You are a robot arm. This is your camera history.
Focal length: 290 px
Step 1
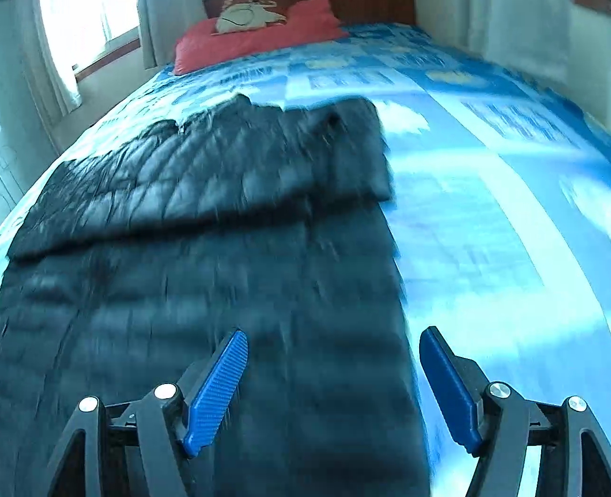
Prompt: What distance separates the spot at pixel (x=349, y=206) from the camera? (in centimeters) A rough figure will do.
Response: 22 cm.

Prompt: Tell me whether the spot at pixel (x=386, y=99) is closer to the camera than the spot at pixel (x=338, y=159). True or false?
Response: false

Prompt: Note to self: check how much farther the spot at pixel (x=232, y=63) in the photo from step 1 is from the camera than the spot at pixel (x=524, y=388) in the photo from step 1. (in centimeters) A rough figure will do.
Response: 85 cm behind.

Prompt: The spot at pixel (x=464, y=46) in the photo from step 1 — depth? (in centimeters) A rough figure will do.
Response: About 64 cm from the camera.

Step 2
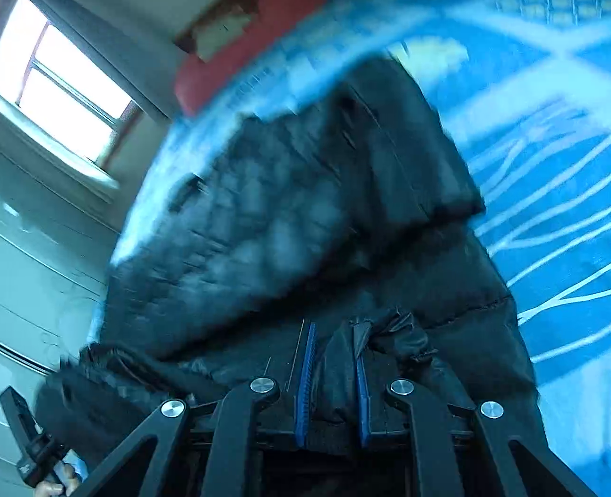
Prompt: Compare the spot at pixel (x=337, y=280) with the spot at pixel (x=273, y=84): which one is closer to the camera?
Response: I'd say the spot at pixel (x=337, y=280).

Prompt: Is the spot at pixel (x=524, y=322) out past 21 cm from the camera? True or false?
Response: false

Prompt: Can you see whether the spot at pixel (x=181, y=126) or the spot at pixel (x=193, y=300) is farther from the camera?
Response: The spot at pixel (x=181, y=126) is farther.

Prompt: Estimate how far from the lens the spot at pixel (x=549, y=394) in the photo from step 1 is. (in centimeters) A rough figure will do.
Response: Somewhere near 11 cm.

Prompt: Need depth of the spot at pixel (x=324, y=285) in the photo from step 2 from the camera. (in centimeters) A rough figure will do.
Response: It's 17 cm away.

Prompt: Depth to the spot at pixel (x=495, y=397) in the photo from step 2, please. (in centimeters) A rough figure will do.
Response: About 8 cm.

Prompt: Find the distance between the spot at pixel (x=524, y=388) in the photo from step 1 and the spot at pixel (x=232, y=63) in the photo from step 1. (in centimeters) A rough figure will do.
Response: Around 125 cm.

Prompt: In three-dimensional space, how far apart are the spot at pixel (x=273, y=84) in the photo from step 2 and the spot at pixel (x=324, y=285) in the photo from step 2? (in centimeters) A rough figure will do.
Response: My estimate is 51 cm.

